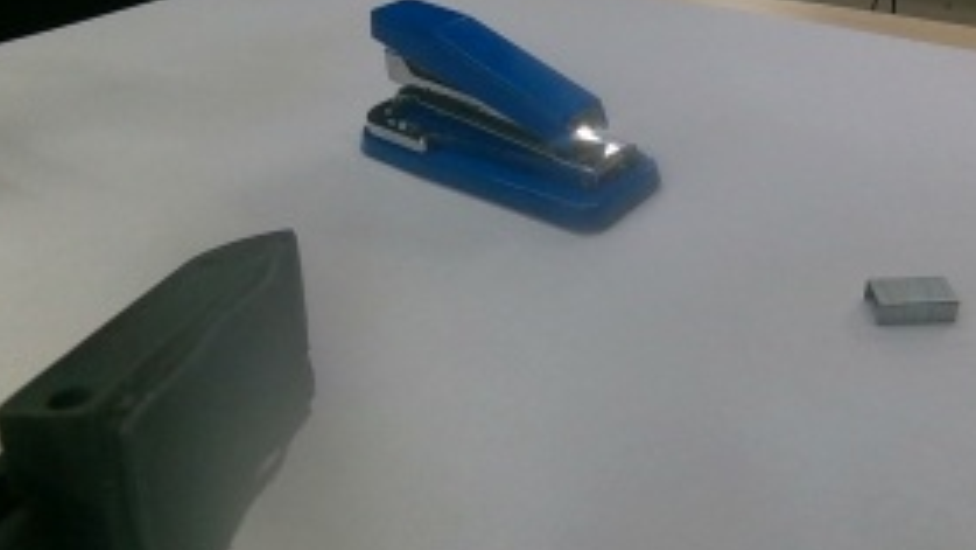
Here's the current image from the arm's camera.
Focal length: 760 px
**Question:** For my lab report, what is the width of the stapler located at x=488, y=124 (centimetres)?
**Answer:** 5.7 centimeters.

